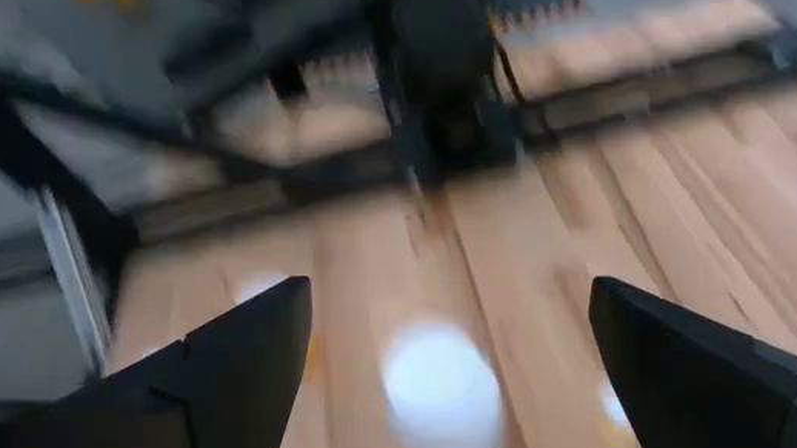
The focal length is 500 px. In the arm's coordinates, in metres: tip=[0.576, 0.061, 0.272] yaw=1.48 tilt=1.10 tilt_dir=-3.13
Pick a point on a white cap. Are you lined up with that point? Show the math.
White cap: pixel (439, 377)
Where the gripper would land, going straight down: below the image
Offset right in the image ≈ -0.042 m
Offset up in the image ≈ 0.101 m
Image right, in the arm's axes = (cos(yaw), sin(yaw)) = (cos(1.48), sin(1.48)) = (0.091, 0.996)
Image up, in the arm's axes = (-sin(yaw), cos(yaw)) = (-0.996, 0.091)
Move = offset right × image right + offset up × image up = -0.042 × (0.091, 0.996) + 0.101 × (-0.996, 0.091) = (-0.104, -0.033) m
Goal = tip + move = (0.576, 0.061) + (-0.104, -0.033) = (0.472, 0.028) m
Length of the move = √((-0.104)² + (-0.033)²) = 0.109 m
Lined up (within 0.02 m)? 0.109 ≥ 0.02, so no
